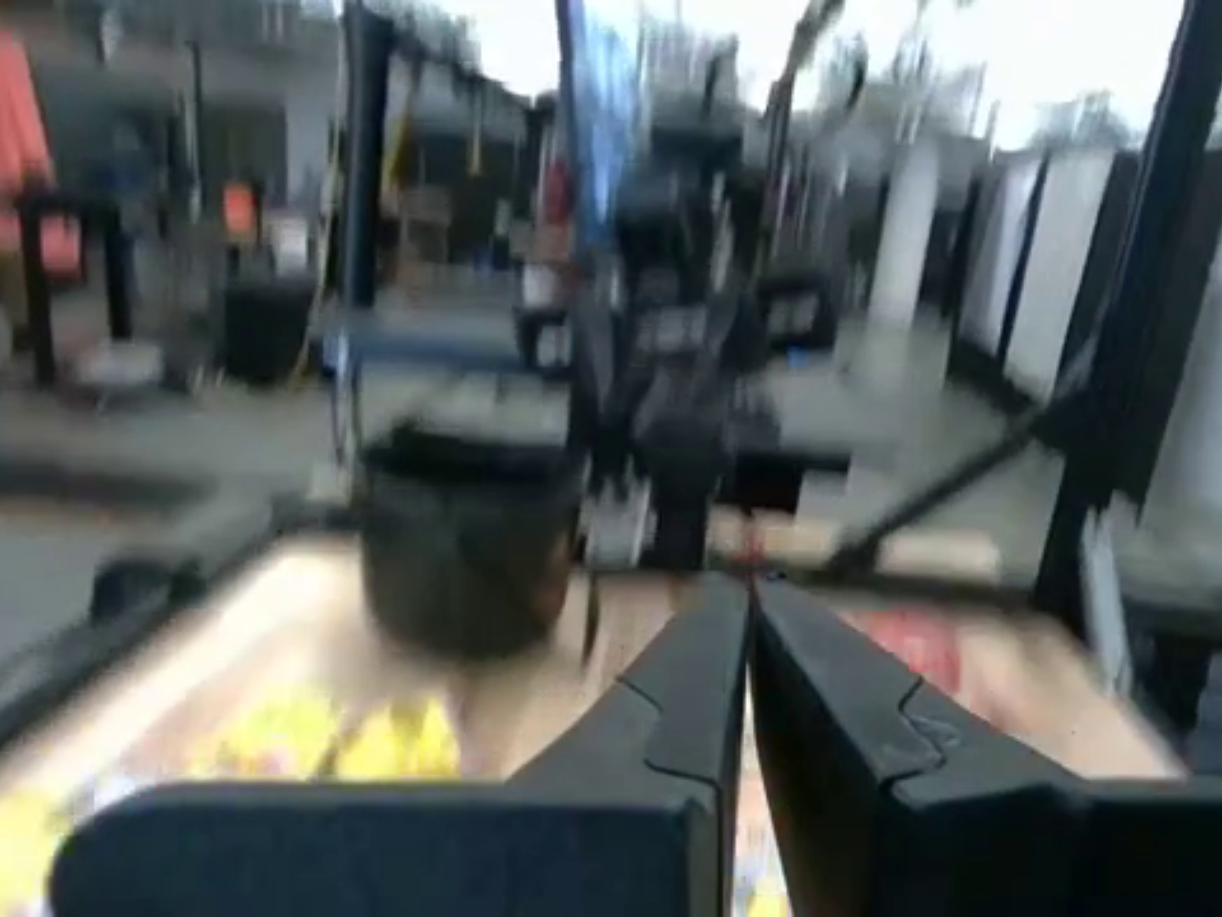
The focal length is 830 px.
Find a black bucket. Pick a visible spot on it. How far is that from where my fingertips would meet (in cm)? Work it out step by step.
Where the fingertips would meet: at (748, 610), depth ≈ 11.0 cm
Black bucket: at (436, 587), depth ≈ 55.3 cm
Ahead = object depth − fingertip depth = 55.3 − 11.0 = 44.3 cm
Right of the fingertips ≈ -16.8 cm
Down from the fingertips ≈ 6.2 cm
Total distance = √(ahead² + right² + down²) = √(44.3² + (-16.8)² + 6.2²) = 47.8 cm
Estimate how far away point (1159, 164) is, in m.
0.66
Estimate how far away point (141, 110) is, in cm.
359.9
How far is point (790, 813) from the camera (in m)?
0.08
